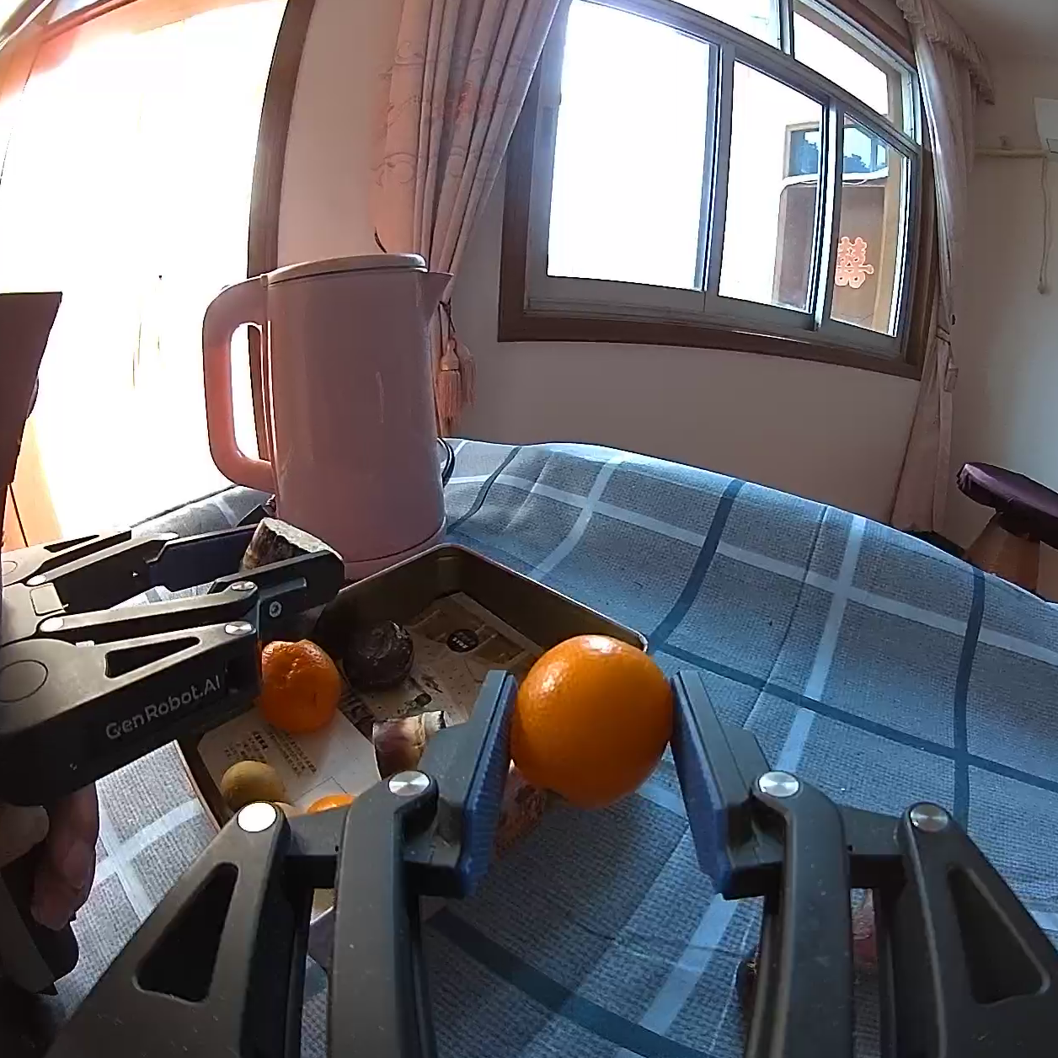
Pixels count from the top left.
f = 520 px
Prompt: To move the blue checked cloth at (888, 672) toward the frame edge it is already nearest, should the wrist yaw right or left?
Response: left

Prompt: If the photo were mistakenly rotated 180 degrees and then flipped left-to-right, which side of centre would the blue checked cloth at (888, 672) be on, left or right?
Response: right

